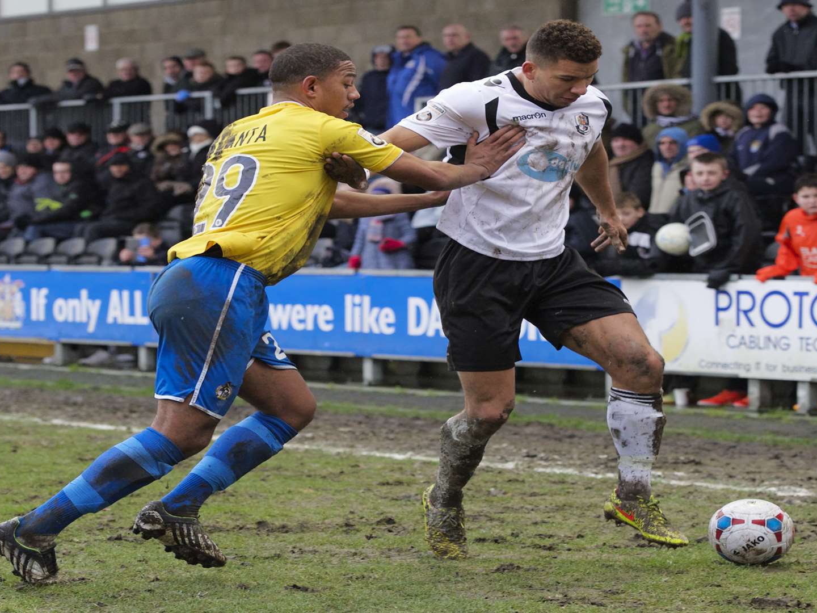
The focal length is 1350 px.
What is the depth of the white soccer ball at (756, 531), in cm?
535.5
